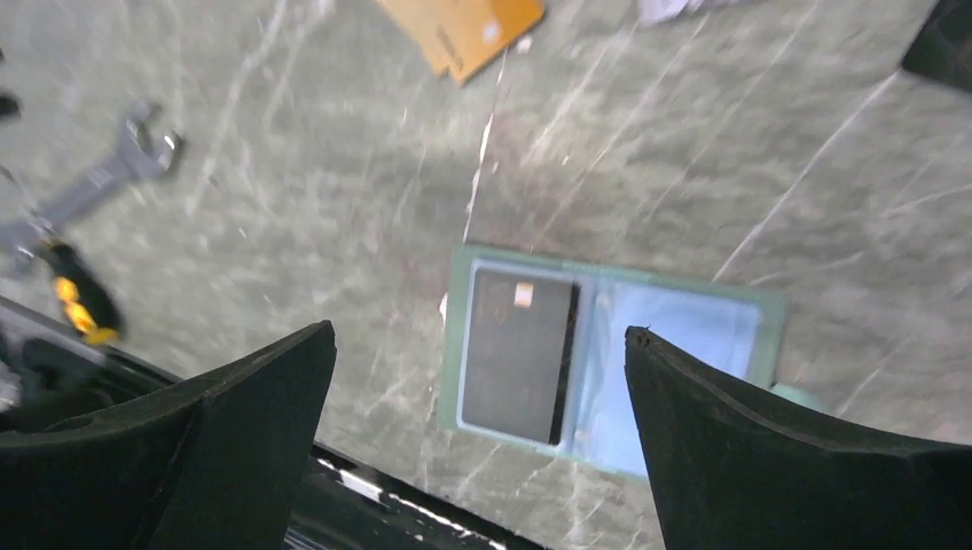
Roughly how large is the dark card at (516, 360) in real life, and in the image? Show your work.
True size ≈ 8.8 cm
Edge pixels: (507, 434), (528, 276)
Size in pixels = √((528 − 507)² + (434 − 276)²) = 159 px
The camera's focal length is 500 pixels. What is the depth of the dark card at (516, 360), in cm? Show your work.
Distance from the camera = focal length × true size ÷ size in pixels = 500 × 8.8 ÷ 159 = 27.7 cm
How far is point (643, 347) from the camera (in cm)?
12.7
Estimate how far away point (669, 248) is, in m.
0.233
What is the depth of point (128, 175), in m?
0.334
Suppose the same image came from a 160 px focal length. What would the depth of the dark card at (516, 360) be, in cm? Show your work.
Distance from the camera = focal length × true size ÷ size in pixels = 160 × 8.8 ÷ 159 = 8.9 cm
